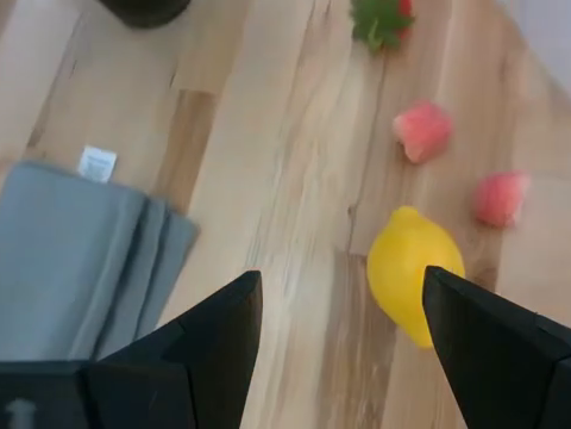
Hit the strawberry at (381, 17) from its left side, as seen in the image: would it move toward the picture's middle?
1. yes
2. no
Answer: 2.
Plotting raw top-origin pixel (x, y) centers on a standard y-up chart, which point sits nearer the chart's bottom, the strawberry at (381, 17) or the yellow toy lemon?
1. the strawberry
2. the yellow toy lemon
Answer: 1.
